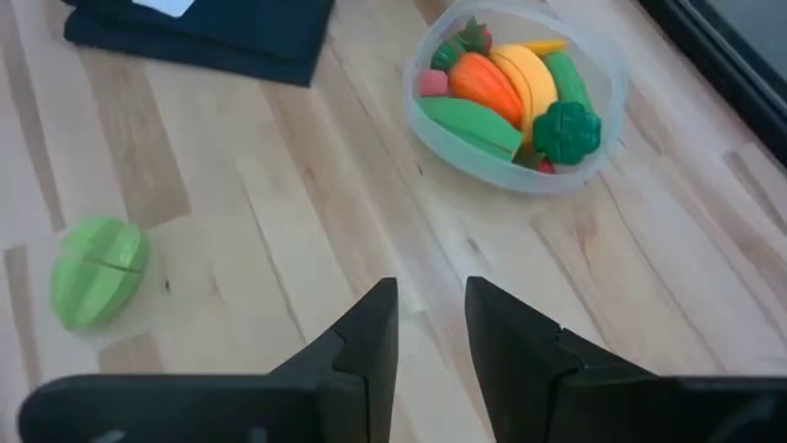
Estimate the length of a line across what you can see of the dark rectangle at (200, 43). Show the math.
Real size ≈ 22.2 cm
Edges: (75, 43), (322, 43)
Apparent size = 322 − 75 = 247 px
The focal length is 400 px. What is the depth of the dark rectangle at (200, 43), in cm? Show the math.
Depth = focal length × real size / apparent size = 400 × 22.2 / 247 = 36.0 cm
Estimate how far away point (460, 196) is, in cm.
33.4
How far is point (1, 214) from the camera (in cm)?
30.3
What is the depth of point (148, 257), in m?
0.298
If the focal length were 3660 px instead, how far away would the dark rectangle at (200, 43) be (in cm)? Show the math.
Depth = focal length × real size / apparent size = 3660 × 22.2 / 247 = 329.0 cm
